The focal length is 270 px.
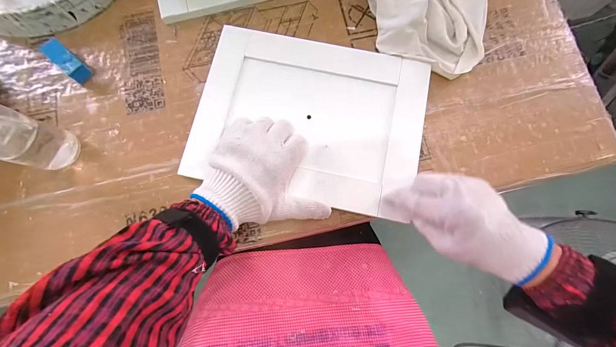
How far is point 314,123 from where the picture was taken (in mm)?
347

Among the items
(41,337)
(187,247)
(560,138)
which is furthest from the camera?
(560,138)

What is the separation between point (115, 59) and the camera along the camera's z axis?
368 millimetres

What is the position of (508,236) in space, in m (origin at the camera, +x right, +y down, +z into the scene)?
(0.187, 0.058, 0.251)

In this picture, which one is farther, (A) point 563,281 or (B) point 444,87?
(B) point 444,87

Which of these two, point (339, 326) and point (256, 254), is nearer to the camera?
point (339, 326)

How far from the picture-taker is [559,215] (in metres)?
0.885

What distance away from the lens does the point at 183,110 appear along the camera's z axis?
0.359m

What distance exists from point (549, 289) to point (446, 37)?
31.0 cm

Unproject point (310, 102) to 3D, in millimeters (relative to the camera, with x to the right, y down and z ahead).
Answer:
(3, -95, 357)

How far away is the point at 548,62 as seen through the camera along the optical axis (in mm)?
368

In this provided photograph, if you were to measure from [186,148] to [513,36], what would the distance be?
1.533ft

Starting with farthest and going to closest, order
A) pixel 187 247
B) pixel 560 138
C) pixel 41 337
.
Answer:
pixel 560 138 > pixel 187 247 > pixel 41 337

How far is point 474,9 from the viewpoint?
0.365 meters

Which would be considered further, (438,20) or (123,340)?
(438,20)

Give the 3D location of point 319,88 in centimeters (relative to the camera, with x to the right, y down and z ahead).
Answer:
(1.6, -11.4, 36.1)

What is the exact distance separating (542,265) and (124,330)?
1.098ft

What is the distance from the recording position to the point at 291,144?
301 millimetres

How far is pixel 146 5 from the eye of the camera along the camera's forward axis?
0.383m

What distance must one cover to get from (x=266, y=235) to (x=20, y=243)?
29.9cm

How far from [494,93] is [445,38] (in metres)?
0.098

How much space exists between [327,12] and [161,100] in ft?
0.856

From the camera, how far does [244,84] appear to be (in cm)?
35.4
